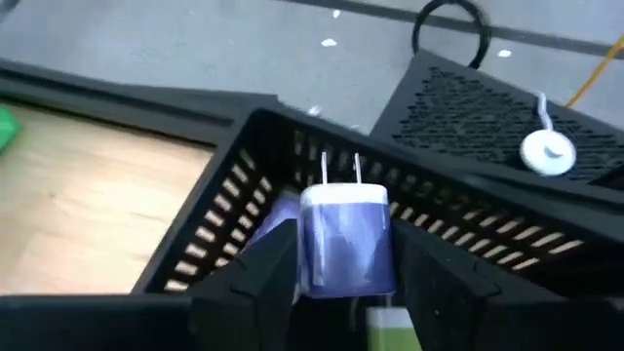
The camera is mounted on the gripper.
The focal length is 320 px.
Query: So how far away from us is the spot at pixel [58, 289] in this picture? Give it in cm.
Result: 15 cm
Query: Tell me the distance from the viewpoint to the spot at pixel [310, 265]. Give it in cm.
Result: 10 cm
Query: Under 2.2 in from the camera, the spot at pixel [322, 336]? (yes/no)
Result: no
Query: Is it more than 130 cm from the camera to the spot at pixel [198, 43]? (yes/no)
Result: no
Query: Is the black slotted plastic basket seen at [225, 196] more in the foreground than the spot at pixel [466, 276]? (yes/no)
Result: no
